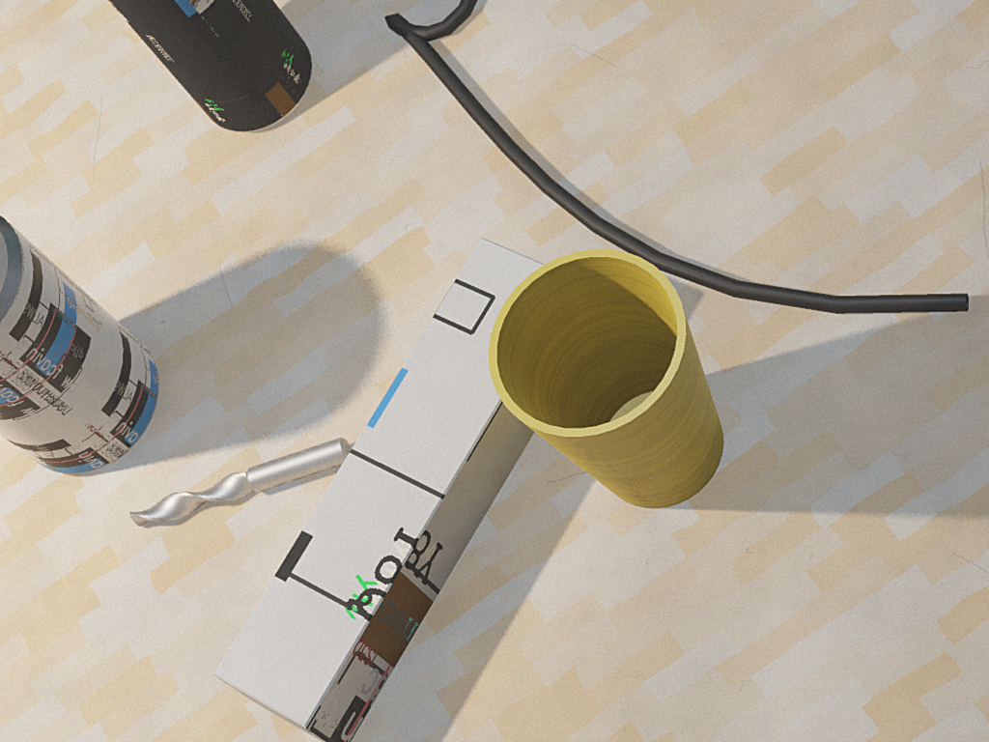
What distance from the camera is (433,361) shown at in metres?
0.886

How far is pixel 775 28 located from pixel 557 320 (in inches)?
7.25

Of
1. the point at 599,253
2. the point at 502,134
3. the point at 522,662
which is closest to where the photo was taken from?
the point at 599,253

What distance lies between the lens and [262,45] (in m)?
0.963

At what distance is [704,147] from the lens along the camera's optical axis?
93.0 cm

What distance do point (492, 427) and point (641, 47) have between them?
188 mm

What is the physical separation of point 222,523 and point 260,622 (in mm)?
78

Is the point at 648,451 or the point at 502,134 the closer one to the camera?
the point at 648,451

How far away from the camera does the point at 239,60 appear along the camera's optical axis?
3.144ft

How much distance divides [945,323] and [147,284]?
0.341 metres

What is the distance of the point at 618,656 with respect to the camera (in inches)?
33.60

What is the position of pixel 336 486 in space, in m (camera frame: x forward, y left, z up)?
(0.878, 0.060, -0.044)

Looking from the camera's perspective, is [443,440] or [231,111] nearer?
[443,440]

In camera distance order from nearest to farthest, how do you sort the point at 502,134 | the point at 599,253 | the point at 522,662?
the point at 599,253 < the point at 522,662 < the point at 502,134

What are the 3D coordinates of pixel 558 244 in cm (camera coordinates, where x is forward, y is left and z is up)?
(93.3, -2.6, 5.1)

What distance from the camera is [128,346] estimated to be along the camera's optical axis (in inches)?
37.18

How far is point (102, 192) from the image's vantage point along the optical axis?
1.020 metres

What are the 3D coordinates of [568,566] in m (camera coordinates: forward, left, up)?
(0.875, -0.028, -0.074)

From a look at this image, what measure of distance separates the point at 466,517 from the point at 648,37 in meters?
0.221

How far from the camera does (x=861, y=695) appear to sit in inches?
32.19

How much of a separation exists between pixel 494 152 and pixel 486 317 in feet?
0.338

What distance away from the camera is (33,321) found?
87.4cm

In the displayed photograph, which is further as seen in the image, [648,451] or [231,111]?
[231,111]
